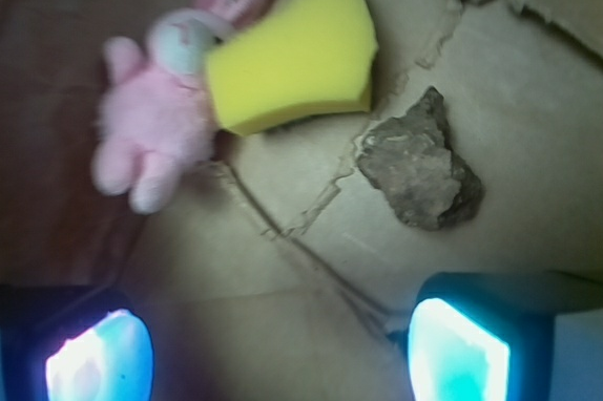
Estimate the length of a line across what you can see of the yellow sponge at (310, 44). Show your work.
True size: about 5.2 cm
Opposite edges: (207, 65), (374, 32)
Apparent size = sqrt((374 - 207)^2 + (65 - 32)^2) = 170 px
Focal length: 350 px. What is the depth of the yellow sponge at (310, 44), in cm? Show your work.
Distance = focal length * true size / apparent size = 350 * 5.2 / 170 = 10.7 cm
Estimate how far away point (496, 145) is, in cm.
10.3
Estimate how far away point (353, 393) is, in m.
0.114
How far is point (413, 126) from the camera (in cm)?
9.0
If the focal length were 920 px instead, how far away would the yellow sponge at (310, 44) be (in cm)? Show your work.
Distance = focal length * true size / apparent size = 920 * 5.2 / 170 = 28.1 cm
